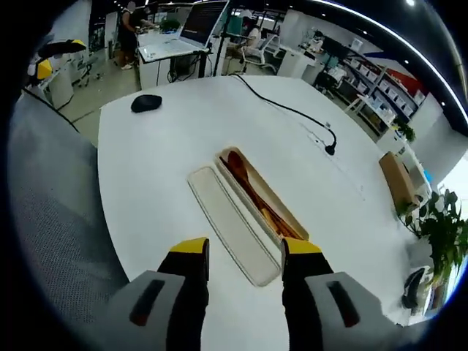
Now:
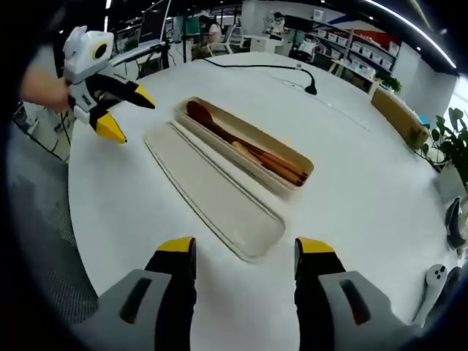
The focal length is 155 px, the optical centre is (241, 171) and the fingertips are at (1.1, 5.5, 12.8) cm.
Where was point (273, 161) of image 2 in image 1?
[284, 227]
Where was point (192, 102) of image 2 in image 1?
[234, 153]
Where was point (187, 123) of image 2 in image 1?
[227, 176]
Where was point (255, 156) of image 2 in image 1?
[274, 222]
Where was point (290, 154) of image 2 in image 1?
[297, 226]
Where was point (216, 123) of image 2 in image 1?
[251, 185]
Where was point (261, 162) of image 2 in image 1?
[276, 227]
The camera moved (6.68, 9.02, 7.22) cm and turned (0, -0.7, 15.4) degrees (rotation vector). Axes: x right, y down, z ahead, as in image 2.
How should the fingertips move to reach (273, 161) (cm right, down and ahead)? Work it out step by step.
Same point in image 1: (284, 227)
Lens distortion: too large to triangulate
Estimated depth ≈ 18.4 cm
Right of the camera = (x - centre x) * depth / focal length = (273 - 241) * 18.4 / 155 = 3.8 cm
Down from the camera = (y - centre y) * depth / focal length = (161 - 171) * 18.4 / 155 = -1.2 cm
Offset = (right, down, depth) - fingertips = (3.8, -1.2, 18.4) - (1.1, 5.5, 12.8) = (2.7, -6.7, 5.6) cm
Between the fingers? no
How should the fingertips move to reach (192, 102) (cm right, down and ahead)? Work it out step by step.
Same point in image 1: (234, 153)
Lens distortion: too large to triangulate
Estimated depth ≈ 24.7 cm
Right of the camera ≈ -8.6 cm
Down from the camera ≈ -12.2 cm
Offset = (right, down, depth) - fingertips = (-8.6, -12.2, 24.7) - (1.1, 5.5, 12.8) = (-9.7, -17.7, 11.9) cm
Between the fingers? no
